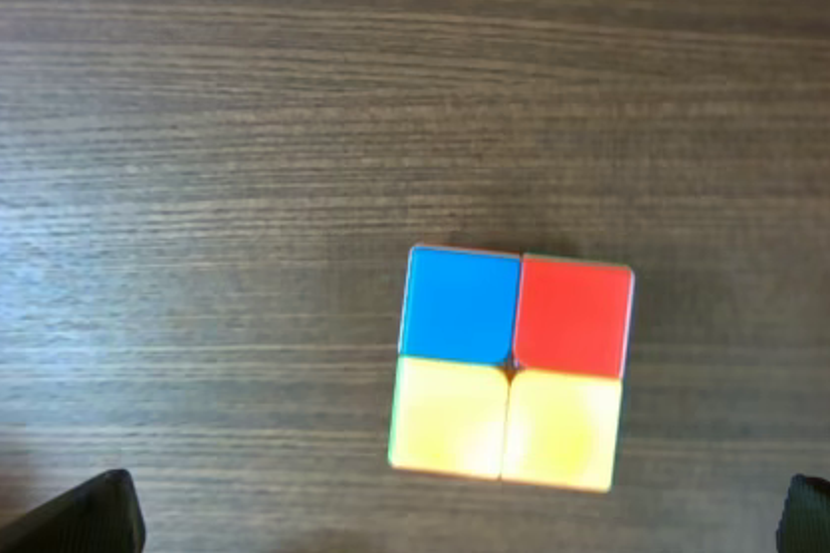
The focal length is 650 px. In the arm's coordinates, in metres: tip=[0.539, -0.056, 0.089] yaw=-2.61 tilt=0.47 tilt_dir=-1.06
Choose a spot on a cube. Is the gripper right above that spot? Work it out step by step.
Cube: pixel (562, 406)
Going straight down, the gripper lands at: (463, 431)
Error right in the image ~ 0.022 m
Error up in the image ~ 0.006 m
Image right, in the arm's axes = (cos(yaw), sin(yaw)) = (cos(-2.61), sin(-2.61)) = (-0.862, -0.507)
Image up, in the arm's axes = (-sin(yaw), cos(yaw)) = (0.507, -0.862)
Move = error right * image right + error up * image up = 0.022 * (-0.862, -0.507) + 0.006 * (0.507, -0.862) = (-0.016, -0.016) m
Goal = tip + move = (0.539, -0.056) + (-0.016, -0.016) = (0.523, -0.072) m
Length of the move = sqrt((-0.016)**2 + (-0.016)**2) = 0.023 m
Lined up (within 0.02 m)? 0.023 >= 0.02, so no
